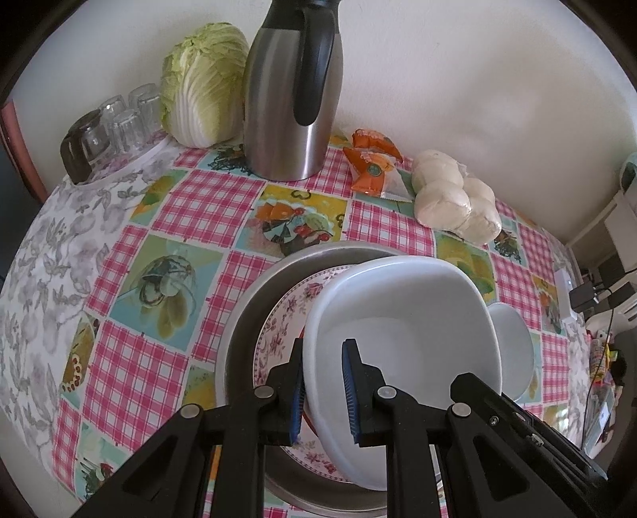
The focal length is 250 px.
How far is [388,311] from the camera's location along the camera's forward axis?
146 mm

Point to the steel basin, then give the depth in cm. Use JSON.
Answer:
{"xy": [255, 303], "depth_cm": 17.9}

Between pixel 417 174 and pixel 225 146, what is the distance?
1.014ft

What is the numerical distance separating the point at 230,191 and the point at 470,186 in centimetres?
34.8

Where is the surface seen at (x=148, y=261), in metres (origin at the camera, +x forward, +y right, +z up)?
(0.231, -0.203, 0.022)

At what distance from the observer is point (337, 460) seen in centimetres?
7.3

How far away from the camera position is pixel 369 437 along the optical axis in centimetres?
6.2

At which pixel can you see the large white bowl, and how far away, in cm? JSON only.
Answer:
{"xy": [402, 319], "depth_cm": 15.0}

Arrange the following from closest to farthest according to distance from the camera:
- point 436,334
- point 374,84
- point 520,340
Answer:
point 436,334 → point 520,340 → point 374,84

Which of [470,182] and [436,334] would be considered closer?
[436,334]

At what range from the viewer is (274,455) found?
13.1cm

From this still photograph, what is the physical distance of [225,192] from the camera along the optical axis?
11.42 inches

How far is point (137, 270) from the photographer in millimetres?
224

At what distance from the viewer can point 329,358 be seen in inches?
5.41

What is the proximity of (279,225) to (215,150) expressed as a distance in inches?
7.90

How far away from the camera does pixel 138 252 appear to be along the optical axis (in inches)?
9.19

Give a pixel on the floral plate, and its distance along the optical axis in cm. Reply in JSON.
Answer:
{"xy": [283, 319], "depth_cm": 18.8}

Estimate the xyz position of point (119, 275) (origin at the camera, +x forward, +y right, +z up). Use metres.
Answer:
(0.216, -0.241, 0.006)

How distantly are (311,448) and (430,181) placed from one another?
13.24 inches

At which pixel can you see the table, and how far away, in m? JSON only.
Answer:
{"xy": [167, 207], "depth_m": 0.265}
